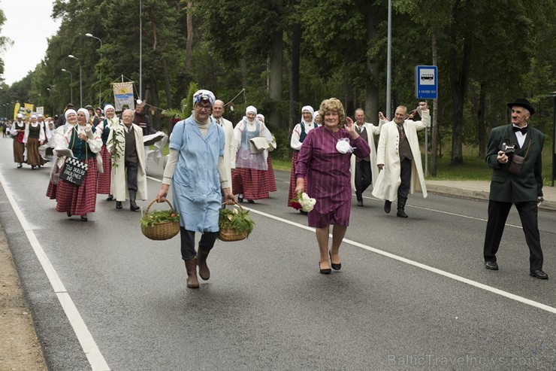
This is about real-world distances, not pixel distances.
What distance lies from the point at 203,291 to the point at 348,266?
1.95 meters

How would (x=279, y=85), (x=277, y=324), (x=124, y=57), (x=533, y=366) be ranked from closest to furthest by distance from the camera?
(x=533, y=366) < (x=277, y=324) < (x=279, y=85) < (x=124, y=57)

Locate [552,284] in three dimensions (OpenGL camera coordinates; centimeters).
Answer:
(265, -96, -769)

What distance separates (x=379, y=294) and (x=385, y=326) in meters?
1.14

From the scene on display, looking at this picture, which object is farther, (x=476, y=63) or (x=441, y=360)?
(x=476, y=63)

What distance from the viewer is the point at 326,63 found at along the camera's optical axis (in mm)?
39281

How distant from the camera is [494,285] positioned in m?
7.61

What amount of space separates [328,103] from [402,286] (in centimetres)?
197

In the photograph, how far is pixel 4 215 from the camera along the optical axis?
43.6 feet

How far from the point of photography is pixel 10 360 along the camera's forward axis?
5.00 m

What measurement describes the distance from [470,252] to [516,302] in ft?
9.23

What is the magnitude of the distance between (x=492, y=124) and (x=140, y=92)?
22.4 metres

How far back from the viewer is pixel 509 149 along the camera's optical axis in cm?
819

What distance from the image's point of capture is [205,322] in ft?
20.3

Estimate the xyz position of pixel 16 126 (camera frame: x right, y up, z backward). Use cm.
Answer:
(-910, 206, -2769)

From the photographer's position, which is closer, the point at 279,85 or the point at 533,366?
the point at 533,366

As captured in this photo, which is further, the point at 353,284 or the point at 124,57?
the point at 124,57

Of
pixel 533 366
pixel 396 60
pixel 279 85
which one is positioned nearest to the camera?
pixel 533 366

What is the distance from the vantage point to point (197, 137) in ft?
24.3

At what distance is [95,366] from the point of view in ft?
16.6

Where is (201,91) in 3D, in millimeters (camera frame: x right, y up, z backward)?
(-708, 872, -7398)

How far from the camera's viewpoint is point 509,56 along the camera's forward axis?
33094mm

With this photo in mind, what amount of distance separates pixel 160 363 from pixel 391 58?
27094mm
